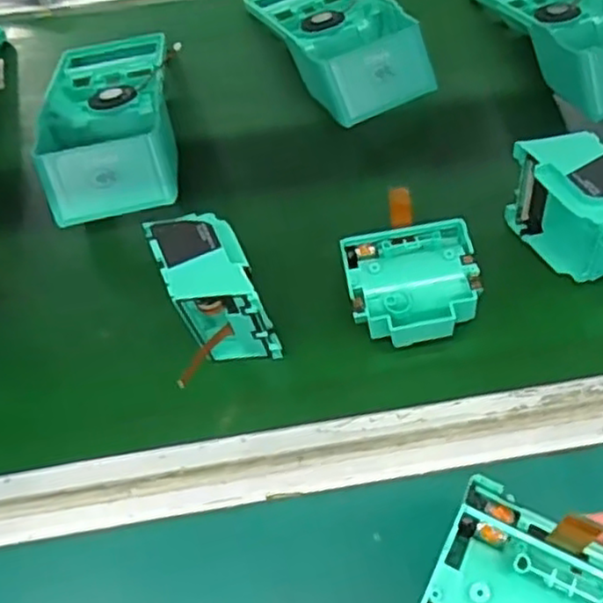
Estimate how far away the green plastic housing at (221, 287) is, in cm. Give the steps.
Endpoints: (183, 216), (240, 359)
Physical size ~ 8.7 cm
Apparent size = sqrt((240 - 183)**2 + (359 - 216)**2) = 154 px
Focal length ~ 690 px
Depth = focal length * physical size / apparent size = 690 * 8.7 / 154 = 39.0 cm
